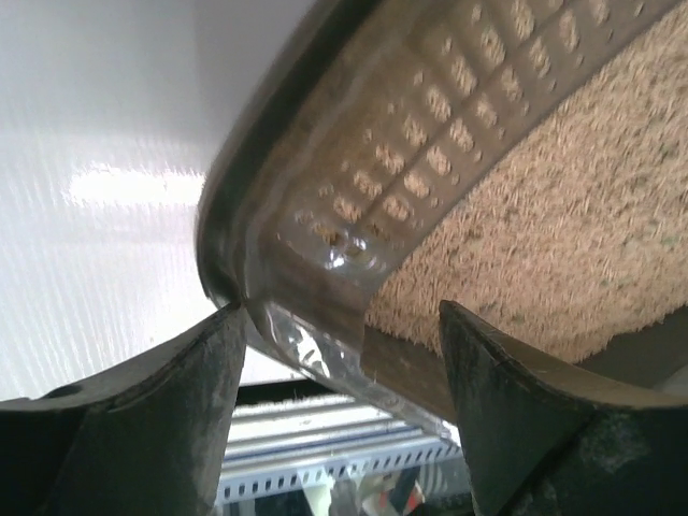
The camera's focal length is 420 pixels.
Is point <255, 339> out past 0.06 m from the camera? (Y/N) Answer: Y.
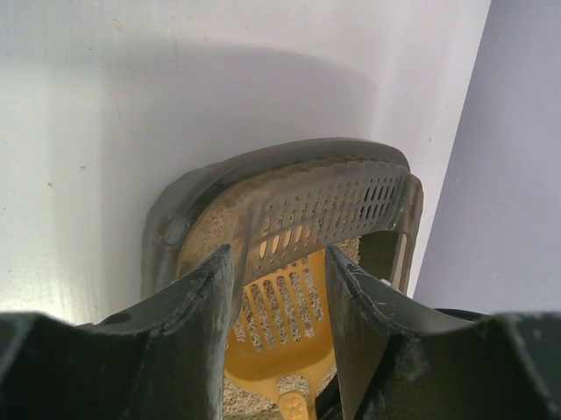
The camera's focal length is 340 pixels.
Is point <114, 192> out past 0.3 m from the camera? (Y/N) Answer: N.
